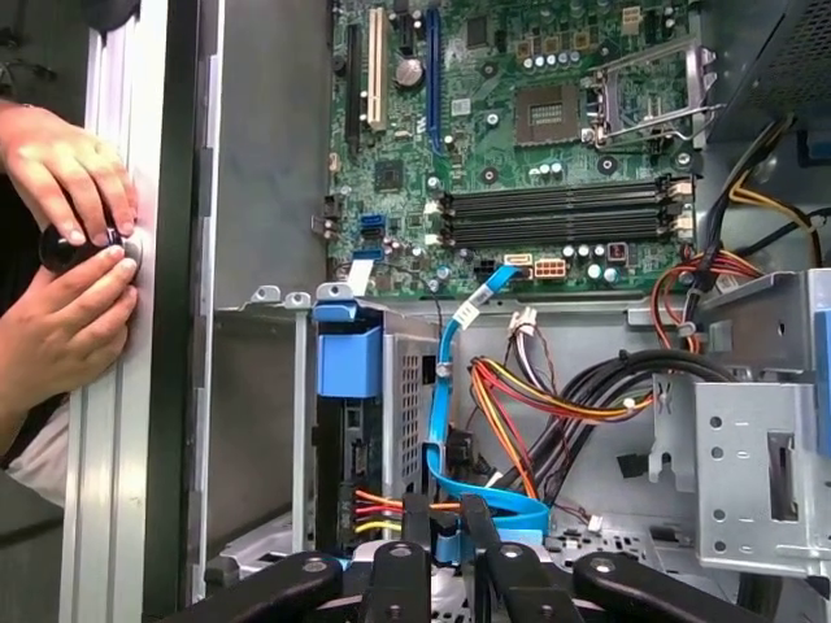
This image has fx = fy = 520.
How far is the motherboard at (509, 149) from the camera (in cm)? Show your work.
Actual span ≈ 24.5 cm
Opposite edges: (330, 149), (692, 149)
Span in pixels = 692 - 330 = 362 px
Distance = focal length · actual span / span in pixels = 520 · 24.5 / 362 = 35.2 cm
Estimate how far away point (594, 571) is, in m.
0.102
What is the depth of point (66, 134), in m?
0.419
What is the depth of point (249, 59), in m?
0.297
